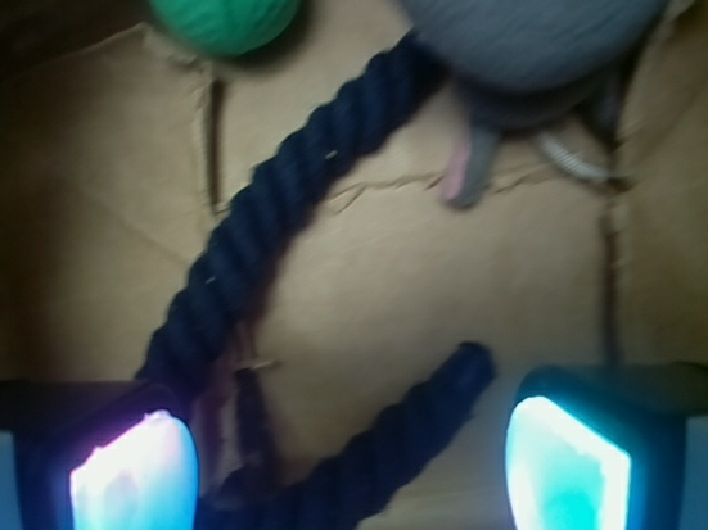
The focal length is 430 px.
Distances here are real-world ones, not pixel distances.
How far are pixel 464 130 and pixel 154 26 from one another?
9.5cm

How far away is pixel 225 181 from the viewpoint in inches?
4.85

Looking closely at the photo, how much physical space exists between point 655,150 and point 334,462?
0.382ft

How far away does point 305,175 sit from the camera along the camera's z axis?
0.107m

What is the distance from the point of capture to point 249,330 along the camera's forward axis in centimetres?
12.6

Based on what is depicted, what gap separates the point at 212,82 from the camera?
0.120 m

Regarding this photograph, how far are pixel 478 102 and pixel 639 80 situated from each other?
0.036 metres

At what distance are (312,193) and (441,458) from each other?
0.086 m

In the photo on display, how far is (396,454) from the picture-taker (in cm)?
9.9

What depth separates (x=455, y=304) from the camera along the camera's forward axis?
121 millimetres

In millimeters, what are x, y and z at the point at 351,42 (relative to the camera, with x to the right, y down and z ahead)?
(-1, -62, 117)

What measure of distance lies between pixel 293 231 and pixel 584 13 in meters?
0.084

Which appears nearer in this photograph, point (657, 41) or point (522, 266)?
point (657, 41)

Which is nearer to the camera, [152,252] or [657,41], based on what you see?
[657,41]

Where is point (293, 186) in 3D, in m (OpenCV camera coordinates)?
(-0.015, -0.020, 0.107)

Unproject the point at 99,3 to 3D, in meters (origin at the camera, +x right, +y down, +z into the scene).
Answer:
(-0.076, -0.079, 0.116)

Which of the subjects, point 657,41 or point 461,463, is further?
point 461,463

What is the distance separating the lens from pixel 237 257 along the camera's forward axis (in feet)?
0.344

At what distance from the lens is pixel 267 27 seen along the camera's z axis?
99mm

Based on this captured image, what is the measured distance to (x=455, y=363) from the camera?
0.113 metres

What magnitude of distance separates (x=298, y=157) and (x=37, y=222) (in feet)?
0.304
